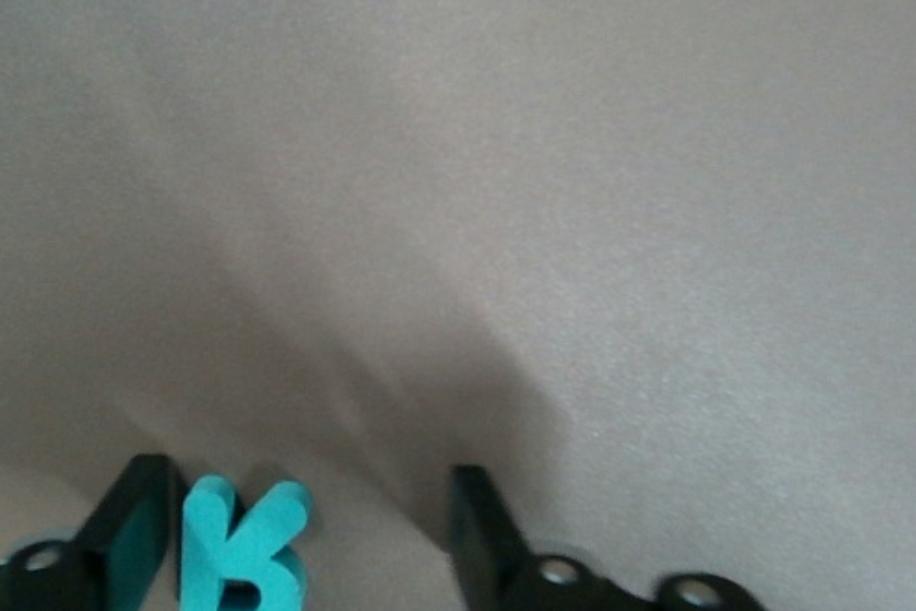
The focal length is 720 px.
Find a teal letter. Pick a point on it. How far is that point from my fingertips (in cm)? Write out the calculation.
Where the fingertips would meet: pixel (310, 512), depth ≈ 16.4 cm
Teal letter: pixel (239, 563), depth ≈ 14.4 cm
Ahead = object depth - fingertip depth = 14.4 - 16.4 = -2.0 cm
Right of the fingertips ≈ -1.3 cm
Down from the fingertips ≈ 0.3 cm
Straight-line distance = √(ahead² + right² + down²) = √((-2.0)² + (-1.3)² + 0.3²) = 2.4 cm
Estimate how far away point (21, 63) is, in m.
0.14
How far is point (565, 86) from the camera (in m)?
0.14
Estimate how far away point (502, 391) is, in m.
0.15
